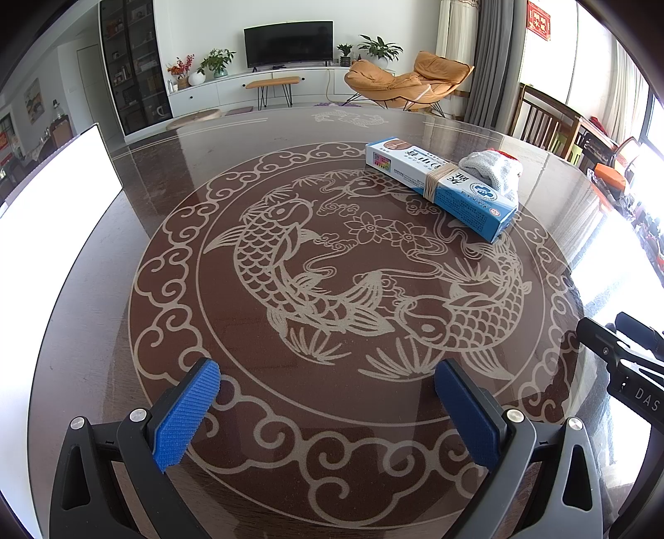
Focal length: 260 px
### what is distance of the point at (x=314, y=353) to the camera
12.1 cm

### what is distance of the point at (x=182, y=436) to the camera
7.0 cm

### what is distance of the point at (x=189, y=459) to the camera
8.7 cm

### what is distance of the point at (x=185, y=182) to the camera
22.4 cm

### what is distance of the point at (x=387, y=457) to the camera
9.1 cm

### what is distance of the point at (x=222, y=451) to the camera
9.1 cm

